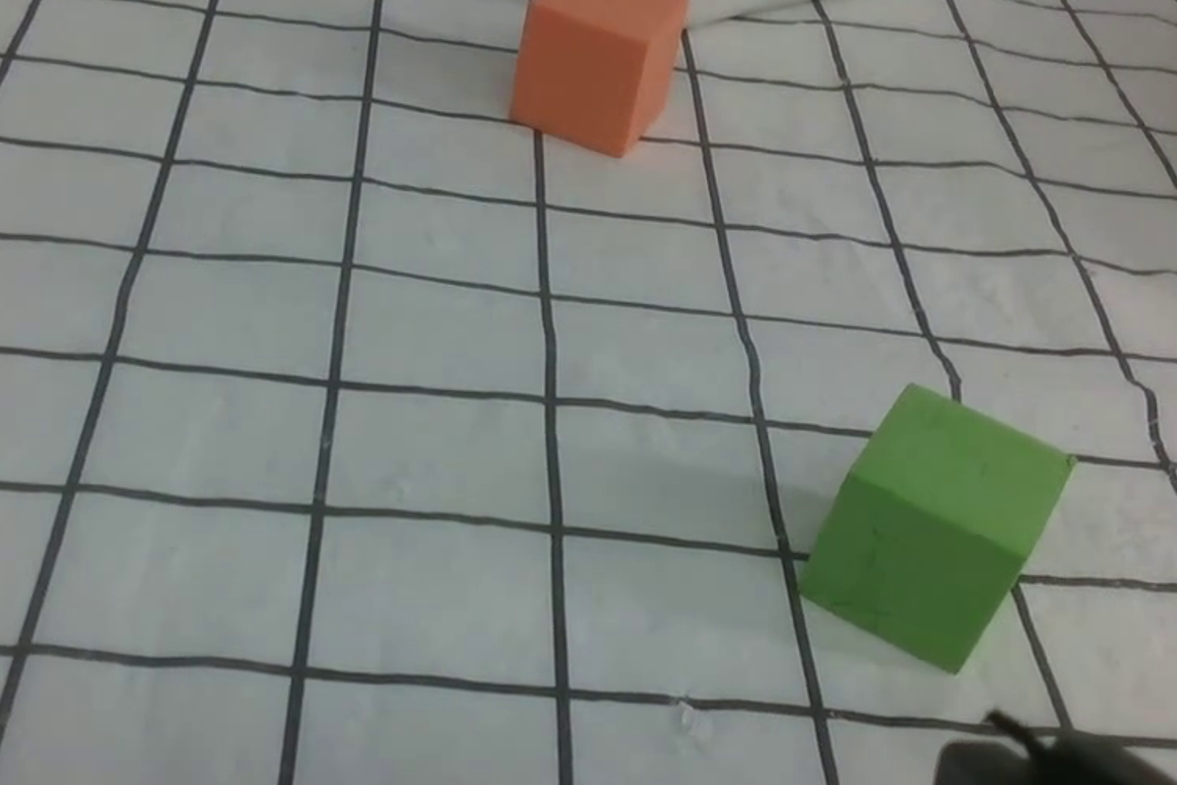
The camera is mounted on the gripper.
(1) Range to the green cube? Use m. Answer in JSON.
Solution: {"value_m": 0.261}
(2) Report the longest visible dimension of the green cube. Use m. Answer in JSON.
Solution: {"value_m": 0.050}
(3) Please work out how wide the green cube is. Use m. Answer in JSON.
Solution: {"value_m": 0.035}
